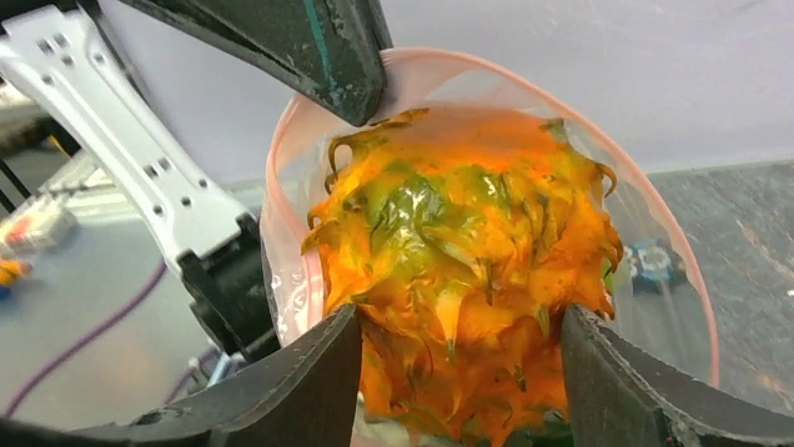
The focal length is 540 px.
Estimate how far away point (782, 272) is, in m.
0.46
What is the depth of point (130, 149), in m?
0.36
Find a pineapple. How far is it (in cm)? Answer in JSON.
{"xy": [463, 237], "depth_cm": 13.3}
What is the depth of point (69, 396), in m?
0.50
